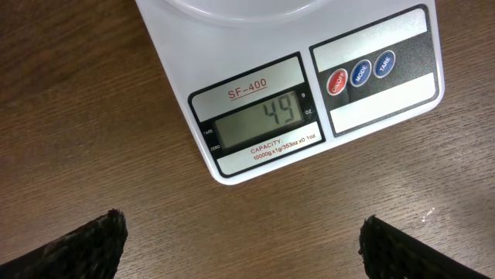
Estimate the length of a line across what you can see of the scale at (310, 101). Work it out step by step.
Real span: about 16.3 cm
Opposite edges: (173, 92), (444, 92)
Span in the image = 444 - 173 = 271 px
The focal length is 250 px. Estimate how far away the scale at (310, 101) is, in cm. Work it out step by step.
Distance from the camera = focal length * real span / span in the image = 250 * 16.3 / 271 = 15.0 cm
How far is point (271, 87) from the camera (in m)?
0.146
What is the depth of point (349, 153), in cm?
17.4
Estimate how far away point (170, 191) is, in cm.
17.6
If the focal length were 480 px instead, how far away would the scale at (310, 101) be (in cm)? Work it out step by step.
Distance from the camera = focal length * real span / span in the image = 480 * 16.3 / 271 = 28.9 cm
